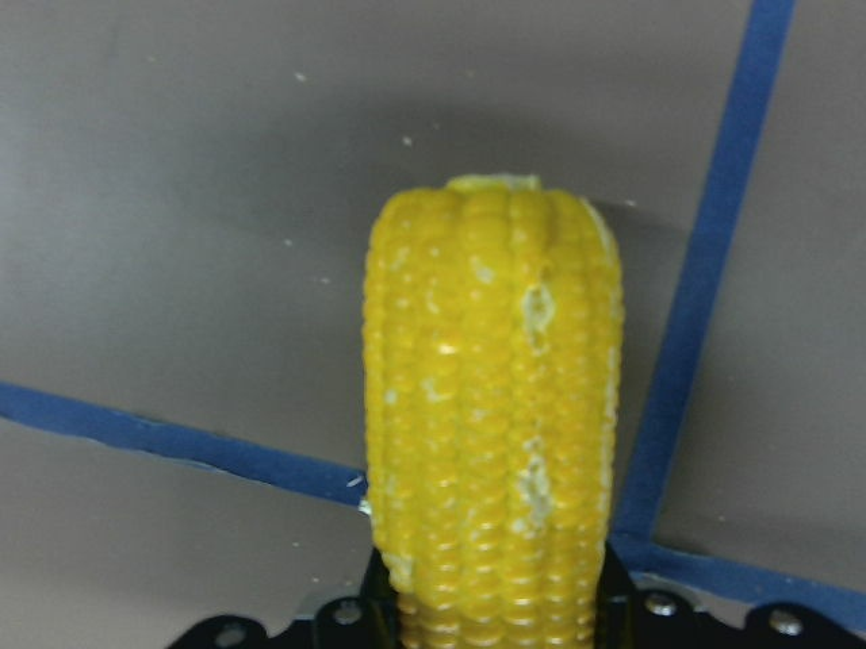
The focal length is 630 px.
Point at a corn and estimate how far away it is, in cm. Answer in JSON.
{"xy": [494, 294], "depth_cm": 10.3}
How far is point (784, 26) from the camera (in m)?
0.149
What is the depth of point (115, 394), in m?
0.165
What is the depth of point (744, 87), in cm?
15.1
